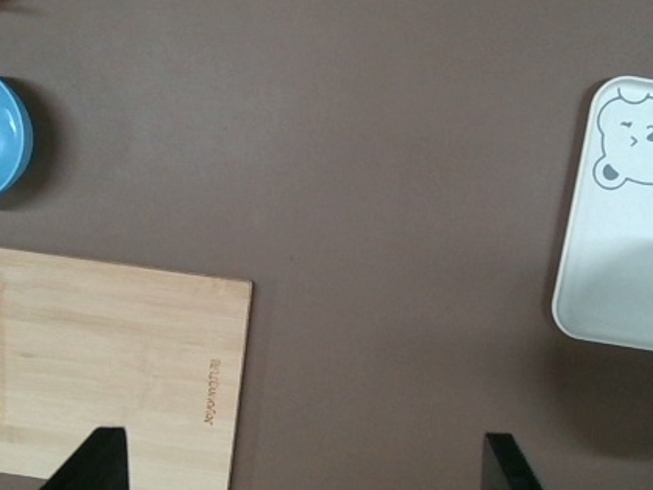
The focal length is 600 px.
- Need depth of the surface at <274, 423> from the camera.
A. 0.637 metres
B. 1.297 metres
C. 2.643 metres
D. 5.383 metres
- A
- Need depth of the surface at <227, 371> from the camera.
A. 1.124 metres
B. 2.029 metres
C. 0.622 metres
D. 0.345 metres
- C
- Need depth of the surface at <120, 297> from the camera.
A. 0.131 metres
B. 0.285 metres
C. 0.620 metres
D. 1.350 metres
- C
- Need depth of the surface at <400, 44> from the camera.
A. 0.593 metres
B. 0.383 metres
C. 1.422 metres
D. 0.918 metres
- A
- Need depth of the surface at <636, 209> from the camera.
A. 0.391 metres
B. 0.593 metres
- B
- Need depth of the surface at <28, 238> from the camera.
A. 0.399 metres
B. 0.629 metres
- B
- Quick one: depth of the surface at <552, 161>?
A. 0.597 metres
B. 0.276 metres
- A
